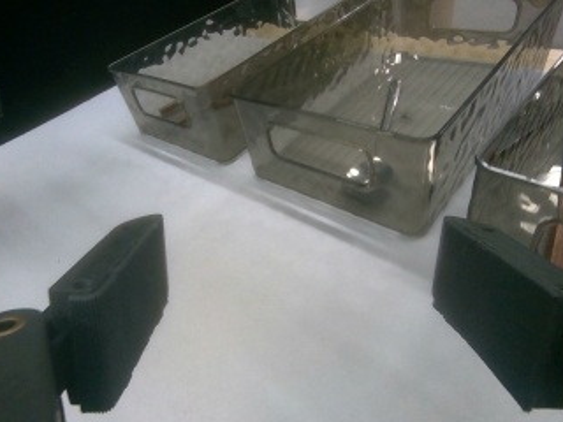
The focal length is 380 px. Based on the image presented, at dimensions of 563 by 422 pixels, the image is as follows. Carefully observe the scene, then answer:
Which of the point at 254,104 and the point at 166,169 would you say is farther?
the point at 166,169

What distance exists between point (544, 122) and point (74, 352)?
0.967ft

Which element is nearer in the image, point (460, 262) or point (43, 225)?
point (460, 262)

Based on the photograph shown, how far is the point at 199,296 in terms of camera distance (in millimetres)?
246

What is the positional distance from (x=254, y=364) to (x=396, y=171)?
0.440 feet

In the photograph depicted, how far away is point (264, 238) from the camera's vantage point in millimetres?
274

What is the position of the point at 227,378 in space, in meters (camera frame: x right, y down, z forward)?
(-0.029, 0.090, 0.203)

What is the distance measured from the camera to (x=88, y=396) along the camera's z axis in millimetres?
65

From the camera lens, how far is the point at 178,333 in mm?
228

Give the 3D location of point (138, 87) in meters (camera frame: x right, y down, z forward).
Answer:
(-0.138, -0.119, 0.360)

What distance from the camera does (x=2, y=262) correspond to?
303 millimetres

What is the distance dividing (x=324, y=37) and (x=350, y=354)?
27.3 centimetres

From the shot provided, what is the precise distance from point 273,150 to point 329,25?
0.484ft

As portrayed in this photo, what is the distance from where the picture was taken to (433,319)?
0.688 feet

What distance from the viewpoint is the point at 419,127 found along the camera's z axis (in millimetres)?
337

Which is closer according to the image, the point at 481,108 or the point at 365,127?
the point at 365,127

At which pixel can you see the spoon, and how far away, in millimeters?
(391, 106), 367 millimeters

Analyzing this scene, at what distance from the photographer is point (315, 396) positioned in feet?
0.62
